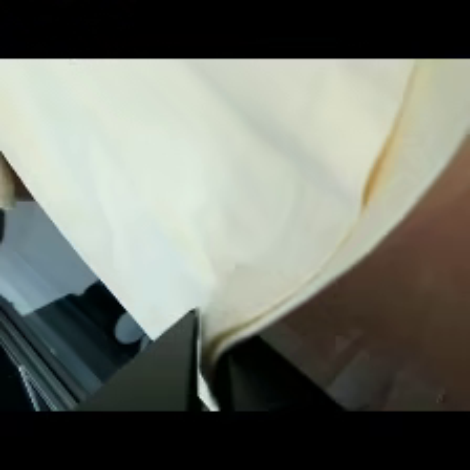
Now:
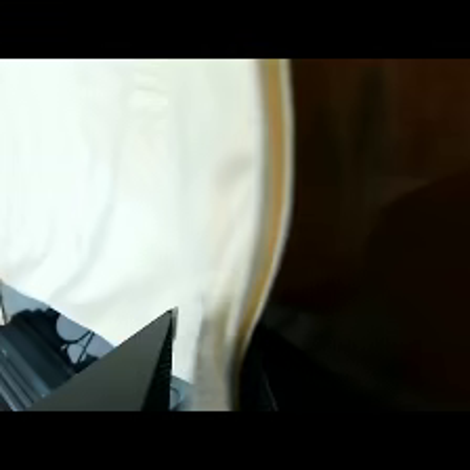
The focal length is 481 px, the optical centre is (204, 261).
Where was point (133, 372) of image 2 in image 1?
on the gripper
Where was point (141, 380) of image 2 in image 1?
on the gripper
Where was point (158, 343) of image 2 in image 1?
on the gripper
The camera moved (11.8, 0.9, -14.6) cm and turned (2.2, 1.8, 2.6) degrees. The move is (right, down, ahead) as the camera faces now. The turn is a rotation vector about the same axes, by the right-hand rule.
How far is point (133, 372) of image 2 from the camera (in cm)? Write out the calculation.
Match in image 1: it moves with the camera, so can't triangulate
Estimated depth ≈ 11.6 cm
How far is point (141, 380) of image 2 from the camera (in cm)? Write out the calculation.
Match in image 1: it moves with the camera, so can't triangulate
Estimated depth ≈ 11.4 cm
